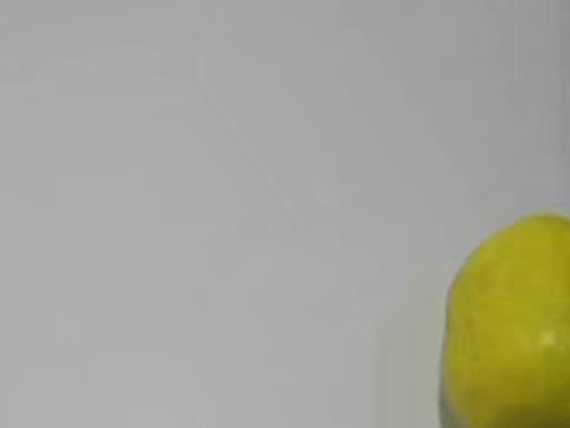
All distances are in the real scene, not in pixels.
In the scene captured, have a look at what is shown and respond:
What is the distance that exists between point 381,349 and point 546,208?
0.102 m

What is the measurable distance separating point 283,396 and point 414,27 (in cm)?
22.2

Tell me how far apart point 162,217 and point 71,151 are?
0.197ft

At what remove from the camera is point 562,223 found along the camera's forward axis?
386 millimetres

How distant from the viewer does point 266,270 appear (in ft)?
1.461

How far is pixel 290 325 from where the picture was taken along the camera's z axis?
16.79 inches

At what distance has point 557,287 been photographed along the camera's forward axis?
0.359 meters

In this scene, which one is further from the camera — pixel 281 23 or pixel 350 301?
pixel 281 23

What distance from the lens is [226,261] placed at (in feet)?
1.473

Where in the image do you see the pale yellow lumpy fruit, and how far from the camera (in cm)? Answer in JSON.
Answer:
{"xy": [544, 338], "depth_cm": 35.1}

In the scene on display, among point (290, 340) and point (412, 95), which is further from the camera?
point (412, 95)

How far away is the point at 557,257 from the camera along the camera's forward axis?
1.207 ft

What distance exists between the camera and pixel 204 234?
0.459m

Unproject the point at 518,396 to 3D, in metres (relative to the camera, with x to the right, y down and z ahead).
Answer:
(0.075, 0.059, 0.353)

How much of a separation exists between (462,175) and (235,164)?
0.099m

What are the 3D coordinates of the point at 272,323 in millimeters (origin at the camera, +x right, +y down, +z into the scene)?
(-5, 43, 427)

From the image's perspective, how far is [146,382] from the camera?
409 mm
